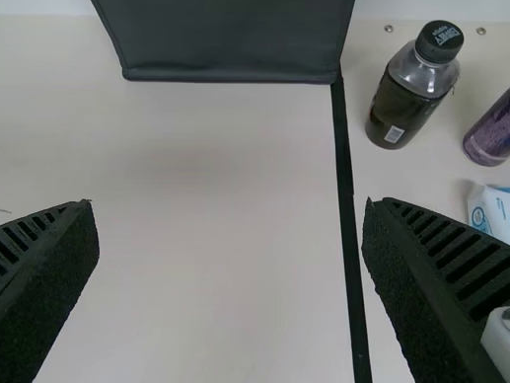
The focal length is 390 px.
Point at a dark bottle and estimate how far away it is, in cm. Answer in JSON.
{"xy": [422, 72], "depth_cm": 38.4}
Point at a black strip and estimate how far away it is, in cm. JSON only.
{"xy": [363, 382], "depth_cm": 38.7}
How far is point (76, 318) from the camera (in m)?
0.413
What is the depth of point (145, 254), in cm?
44.3
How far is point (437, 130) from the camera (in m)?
0.511
